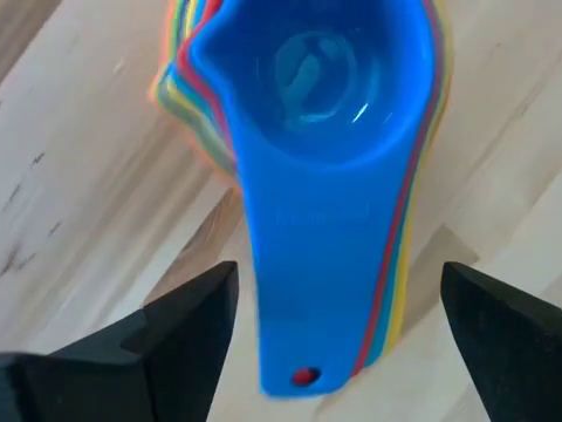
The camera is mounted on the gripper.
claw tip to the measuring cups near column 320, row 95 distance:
2.0 in.
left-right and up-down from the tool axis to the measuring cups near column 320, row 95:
0.3 in to the left and 2.0 in up.
